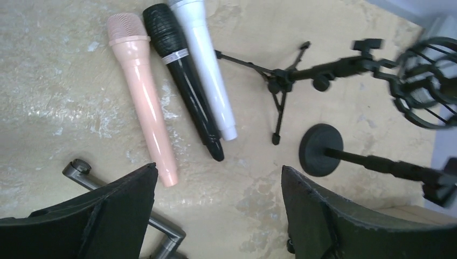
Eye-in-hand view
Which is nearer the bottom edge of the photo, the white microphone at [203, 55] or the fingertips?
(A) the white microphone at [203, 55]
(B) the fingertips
B
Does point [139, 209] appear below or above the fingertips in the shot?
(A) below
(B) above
A
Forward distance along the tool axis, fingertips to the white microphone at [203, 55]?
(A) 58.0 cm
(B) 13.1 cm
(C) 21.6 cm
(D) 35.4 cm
C
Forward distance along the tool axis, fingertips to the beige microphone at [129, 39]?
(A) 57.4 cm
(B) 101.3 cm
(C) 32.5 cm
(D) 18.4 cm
D
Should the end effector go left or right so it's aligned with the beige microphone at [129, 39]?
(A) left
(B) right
A
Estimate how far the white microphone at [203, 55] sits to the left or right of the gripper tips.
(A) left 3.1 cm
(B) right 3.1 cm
A
